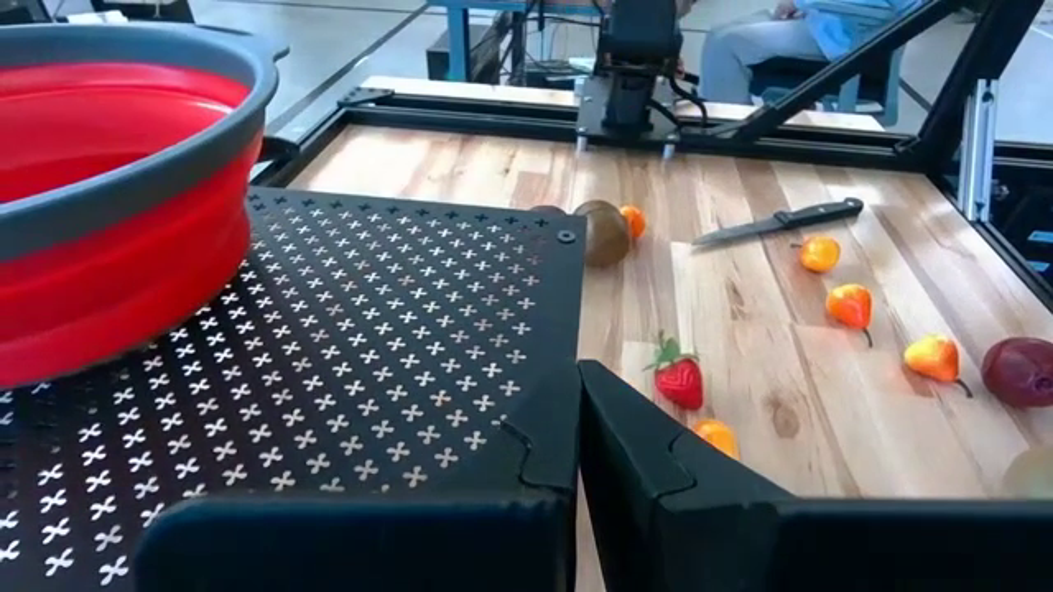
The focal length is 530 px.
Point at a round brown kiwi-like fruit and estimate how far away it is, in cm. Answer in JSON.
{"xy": [609, 240], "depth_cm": 46.9}
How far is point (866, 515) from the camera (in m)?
0.034
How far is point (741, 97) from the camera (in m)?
2.068
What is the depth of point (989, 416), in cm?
36.6
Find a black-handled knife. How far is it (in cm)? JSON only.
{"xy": [828, 212], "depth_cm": 55.7}
